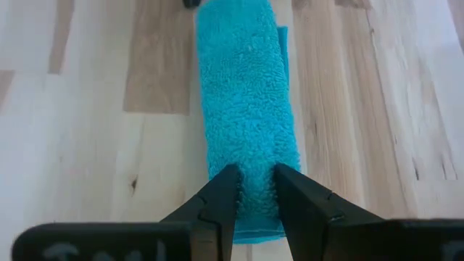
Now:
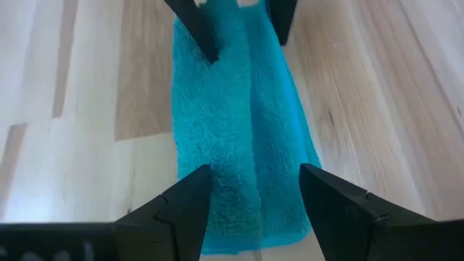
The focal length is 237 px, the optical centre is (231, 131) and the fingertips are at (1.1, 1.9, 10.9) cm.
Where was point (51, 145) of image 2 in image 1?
[45, 102]
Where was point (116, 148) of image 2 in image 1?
[124, 118]
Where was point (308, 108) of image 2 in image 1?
[299, 117]
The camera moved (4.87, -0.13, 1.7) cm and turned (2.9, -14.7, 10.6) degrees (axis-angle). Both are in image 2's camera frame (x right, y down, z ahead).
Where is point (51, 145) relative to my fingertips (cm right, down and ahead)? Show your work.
In image 1: (45, 102)
Lens distortion: small
Without the rotation = (45, 102) rotated by (-2.9, 14.7, -10.6) degrees = (128, 142)
Parallax in x = 128 - 51 = 77 px
Pixels from centre = 128 - 231 = -103 px
Depth = (focal length * move right - pixels from centre * move ahead) / parallax = (237 * 4.87 - (-103) * 1.7) / 77 = (1154.19 - (-175.1)) / 77 = 1329.29 / 77 = 17.3 cm
Right of the camera ~ -13.4 cm
Down from the camera ~ 1.0 cm
From the fingertips = (right, down, depth) - fingertips = (-13.4, 1.0, 17.3) - (1.1, 1.9, 10.9) = (-14.5, -0.9, 6.4) cm
Between the fingers? no
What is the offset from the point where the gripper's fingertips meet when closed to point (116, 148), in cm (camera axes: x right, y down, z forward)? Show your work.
In image 1: (124, 118)
Lens distortion: small
Without the rotation = (124, 118) rotated by (-2.9, 14.7, -10.6) degrees = (191, 144)
Parallax in x = 191 - 116 = 75 px
Pixels from centre = 191 - 231 = -40 px
Depth = (focal length * move right - pixels from centre * move ahead) / parallax = (237 * 4.87 - (-40) * 1.7) / 75 = (1154.19 - (-68)) / 75 = 1222.19 / 75 = 16.3 cm
Right of the camera = (x - centre x) * depth / focal length = (116 - 231) * 16.3 / 237 = -7.9 cm
Down from the camera = (y - centre y) * depth / focal length = (148 - 131) * 16.3 / 237 = 1.2 cm
From the fingertips = (right, down, depth) - fingertips = (-7.9, 1.2, 16.3) - (1.1, 1.9, 10.9) = (-9.0, -0.7, 5.4) cm
Between the fingers? no
